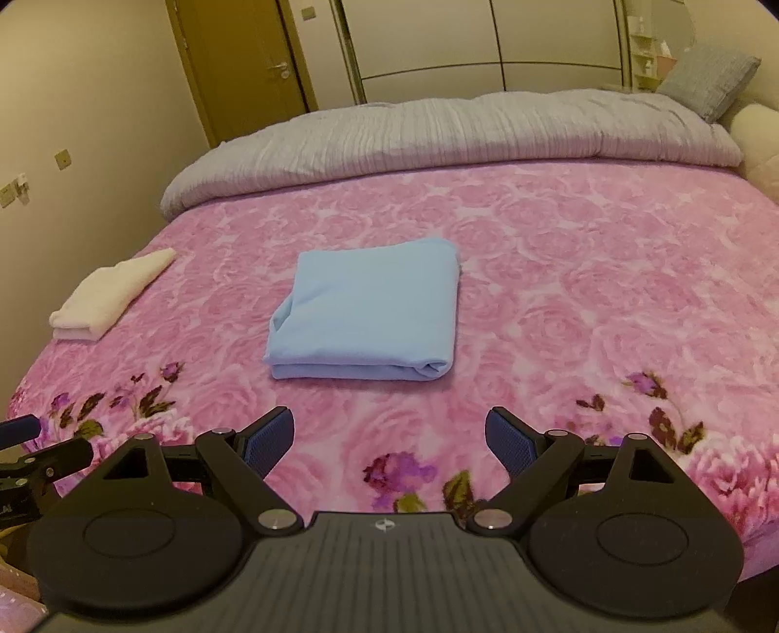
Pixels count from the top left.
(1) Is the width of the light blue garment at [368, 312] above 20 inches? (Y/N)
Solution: N.
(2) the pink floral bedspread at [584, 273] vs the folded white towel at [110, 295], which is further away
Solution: The folded white towel.
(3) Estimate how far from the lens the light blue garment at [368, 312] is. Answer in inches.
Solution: 16.6 inches.
